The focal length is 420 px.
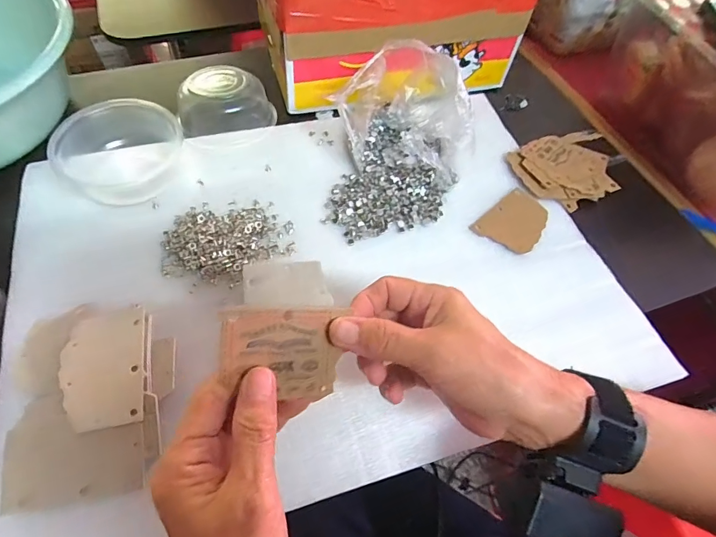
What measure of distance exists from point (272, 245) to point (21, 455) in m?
0.232

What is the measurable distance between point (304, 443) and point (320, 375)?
0.077m

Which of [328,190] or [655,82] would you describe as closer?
[328,190]

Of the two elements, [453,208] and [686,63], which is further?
[686,63]

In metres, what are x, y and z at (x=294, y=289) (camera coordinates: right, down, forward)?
(-0.041, 0.013, 0.268)

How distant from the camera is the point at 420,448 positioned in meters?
0.304

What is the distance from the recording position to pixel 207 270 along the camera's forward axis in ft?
1.173

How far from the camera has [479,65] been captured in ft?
1.714

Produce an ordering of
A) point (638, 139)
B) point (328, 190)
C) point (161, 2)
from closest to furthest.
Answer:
point (328, 190)
point (638, 139)
point (161, 2)

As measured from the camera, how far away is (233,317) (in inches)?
8.87

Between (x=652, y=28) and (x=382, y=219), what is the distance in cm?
45.9

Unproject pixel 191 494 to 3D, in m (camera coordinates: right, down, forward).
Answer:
(-0.079, 0.107, 0.194)

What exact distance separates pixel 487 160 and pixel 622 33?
31.8 centimetres

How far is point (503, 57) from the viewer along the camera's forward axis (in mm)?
521

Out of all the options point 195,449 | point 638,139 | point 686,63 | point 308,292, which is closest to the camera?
point 195,449

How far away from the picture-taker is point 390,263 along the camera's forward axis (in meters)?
0.389

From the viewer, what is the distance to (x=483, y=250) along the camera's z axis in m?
0.409

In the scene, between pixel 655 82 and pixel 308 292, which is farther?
pixel 655 82

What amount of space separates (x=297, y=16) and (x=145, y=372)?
371mm

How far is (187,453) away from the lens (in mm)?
203

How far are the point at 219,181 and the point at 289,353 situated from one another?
0.247 meters

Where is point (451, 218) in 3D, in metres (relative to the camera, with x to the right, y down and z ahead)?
(0.092, -0.050, 0.418)

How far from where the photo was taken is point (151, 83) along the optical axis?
546mm
